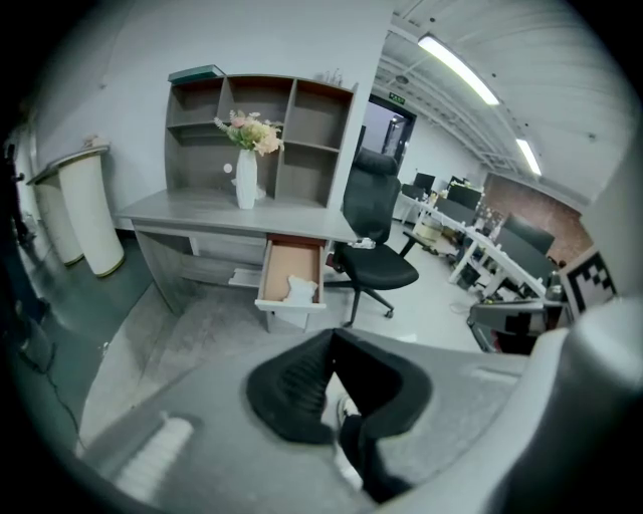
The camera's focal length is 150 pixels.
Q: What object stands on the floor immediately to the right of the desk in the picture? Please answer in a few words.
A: A black office chair
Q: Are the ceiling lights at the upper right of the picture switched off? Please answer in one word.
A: No
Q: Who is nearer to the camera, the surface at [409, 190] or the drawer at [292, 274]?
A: drawer at [292, 274]
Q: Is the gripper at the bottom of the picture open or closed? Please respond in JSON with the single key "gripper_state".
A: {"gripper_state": "closed"}
